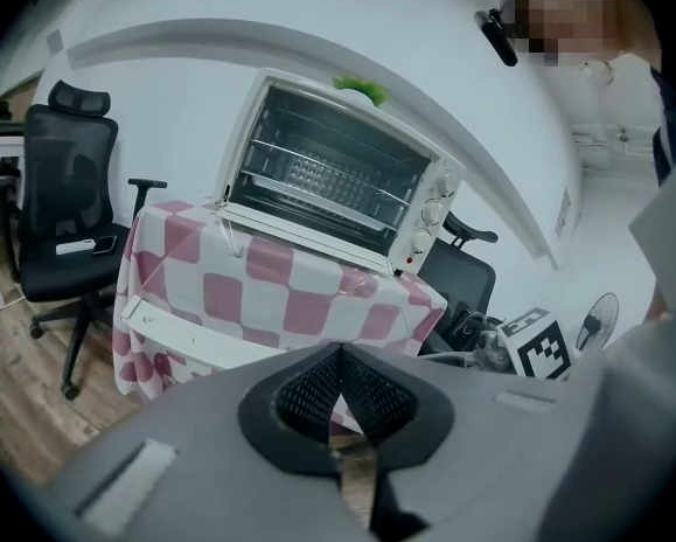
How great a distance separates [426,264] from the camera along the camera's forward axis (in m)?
0.779

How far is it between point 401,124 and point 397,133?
0.017 meters

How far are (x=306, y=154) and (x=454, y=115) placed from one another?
76.6cm

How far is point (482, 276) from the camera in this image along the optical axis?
80.2 cm

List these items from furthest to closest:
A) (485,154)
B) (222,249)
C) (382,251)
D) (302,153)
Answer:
(485,154) > (302,153) > (382,251) > (222,249)

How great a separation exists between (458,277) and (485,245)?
59.1 centimetres

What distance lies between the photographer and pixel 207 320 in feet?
0.825

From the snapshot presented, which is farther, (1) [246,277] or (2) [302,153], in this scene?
(2) [302,153]

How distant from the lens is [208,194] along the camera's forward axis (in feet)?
2.169

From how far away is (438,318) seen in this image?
13.85 inches

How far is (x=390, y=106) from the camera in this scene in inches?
25.30

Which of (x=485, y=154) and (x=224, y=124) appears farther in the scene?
(x=485, y=154)

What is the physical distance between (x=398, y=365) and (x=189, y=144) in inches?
41.56

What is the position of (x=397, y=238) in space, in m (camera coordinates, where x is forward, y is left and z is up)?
(0.328, -0.116, 0.062)

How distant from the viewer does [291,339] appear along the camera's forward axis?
295mm

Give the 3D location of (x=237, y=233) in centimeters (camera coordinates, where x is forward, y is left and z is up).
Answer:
(23.7, 14.9, 5.5)

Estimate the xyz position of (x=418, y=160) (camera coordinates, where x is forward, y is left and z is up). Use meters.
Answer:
(0.288, -0.157, 0.213)

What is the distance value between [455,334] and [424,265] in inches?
14.12

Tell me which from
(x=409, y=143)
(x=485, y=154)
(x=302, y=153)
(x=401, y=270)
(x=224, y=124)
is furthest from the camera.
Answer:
(x=485, y=154)

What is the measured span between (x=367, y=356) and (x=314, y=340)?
232mm

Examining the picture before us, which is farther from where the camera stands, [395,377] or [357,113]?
[357,113]

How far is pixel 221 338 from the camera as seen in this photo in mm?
139

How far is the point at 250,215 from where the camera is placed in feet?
0.869
